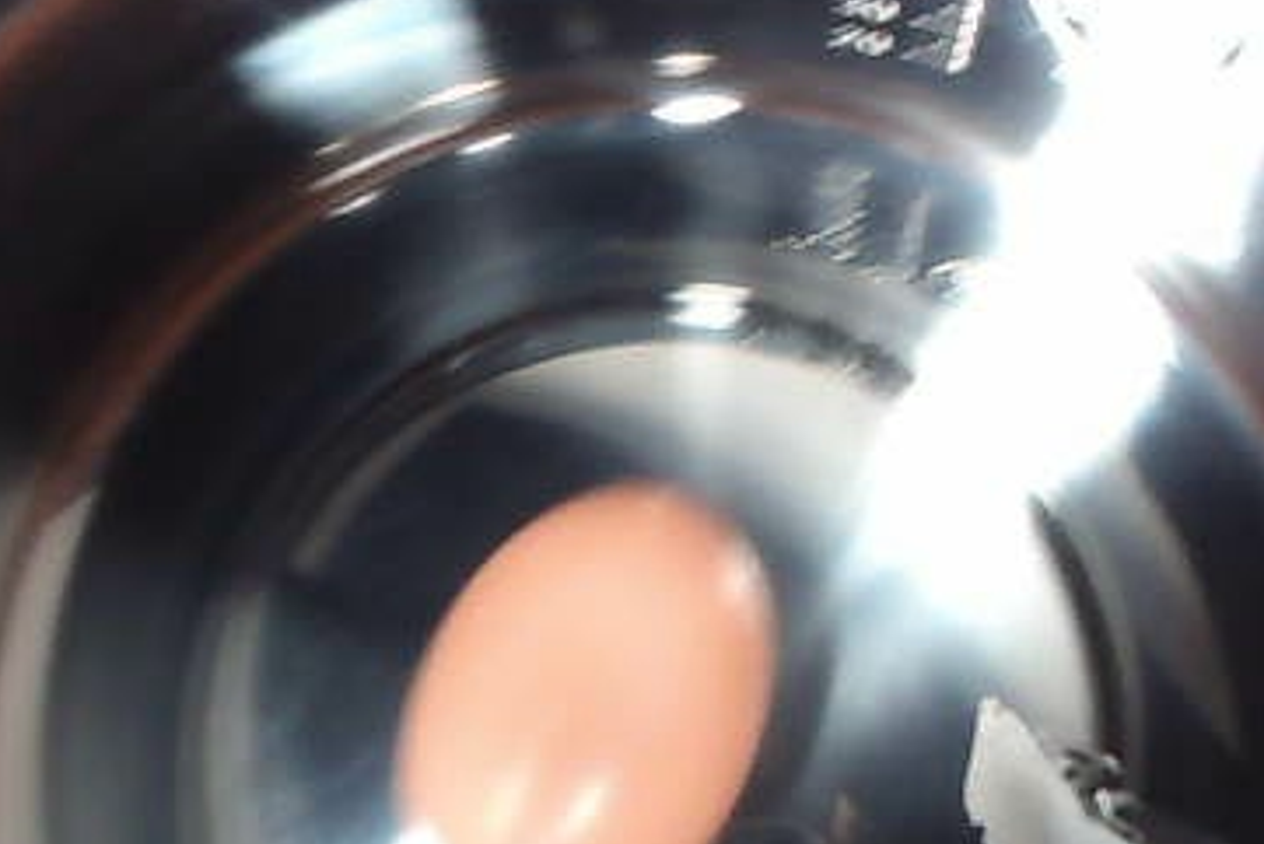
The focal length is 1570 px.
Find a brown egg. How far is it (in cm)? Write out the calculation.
Location: (586, 709)
Edges: (447, 619), (730, 807)
Span in pixels = √((730 − 447)² + (807 − 619)²) = 340 px
True span ≈ 4.2 cm
Depth = focal length × true span ÷ span in pixels = 1570 × 4.2 ÷ 340 = 19.4 cm
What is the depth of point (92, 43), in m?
0.203
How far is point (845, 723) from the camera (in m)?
0.246
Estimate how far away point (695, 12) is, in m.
0.222
